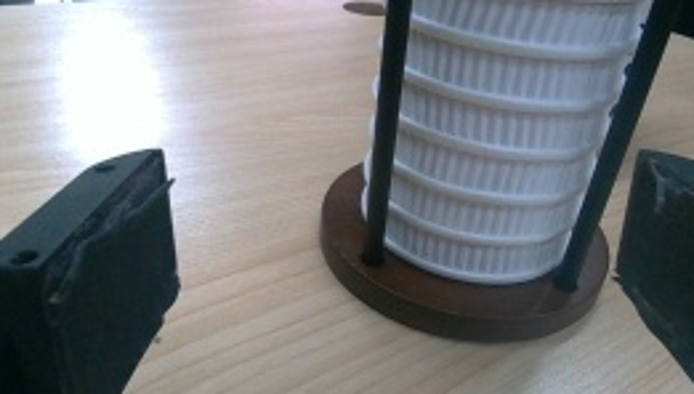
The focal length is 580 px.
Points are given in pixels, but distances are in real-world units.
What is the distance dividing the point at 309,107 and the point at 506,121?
17.8 cm

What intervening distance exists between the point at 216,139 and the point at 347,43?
175mm

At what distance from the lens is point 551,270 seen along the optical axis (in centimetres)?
19.2

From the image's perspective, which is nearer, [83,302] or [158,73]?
[83,302]

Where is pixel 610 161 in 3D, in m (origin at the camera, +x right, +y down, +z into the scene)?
(0.076, -0.010, 0.163)

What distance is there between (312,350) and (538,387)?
6.7cm

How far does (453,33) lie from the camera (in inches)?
5.96

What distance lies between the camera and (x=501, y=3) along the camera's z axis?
0.472ft

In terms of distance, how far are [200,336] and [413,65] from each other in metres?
0.102

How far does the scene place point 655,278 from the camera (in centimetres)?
9.6

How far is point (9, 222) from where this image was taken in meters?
0.215

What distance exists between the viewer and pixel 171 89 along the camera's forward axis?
32.8cm

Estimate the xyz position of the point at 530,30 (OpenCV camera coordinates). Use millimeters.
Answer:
(47, -42, 145)

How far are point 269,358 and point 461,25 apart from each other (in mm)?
108

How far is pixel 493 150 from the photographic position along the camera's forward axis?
16.2 centimetres

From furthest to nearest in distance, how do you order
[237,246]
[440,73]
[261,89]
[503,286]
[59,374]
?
1. [261,89]
2. [237,246]
3. [503,286]
4. [440,73]
5. [59,374]

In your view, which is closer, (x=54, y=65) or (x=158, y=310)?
(x=158, y=310)

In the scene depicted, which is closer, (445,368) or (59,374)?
(59,374)

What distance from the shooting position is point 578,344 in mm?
182

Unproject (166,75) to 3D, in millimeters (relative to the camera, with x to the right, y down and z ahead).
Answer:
(-107, -72, 345)

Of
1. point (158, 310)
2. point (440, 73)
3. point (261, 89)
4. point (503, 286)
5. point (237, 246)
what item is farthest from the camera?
point (261, 89)

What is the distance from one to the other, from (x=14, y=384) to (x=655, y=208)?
3.85 inches

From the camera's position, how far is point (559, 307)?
0.593 feet
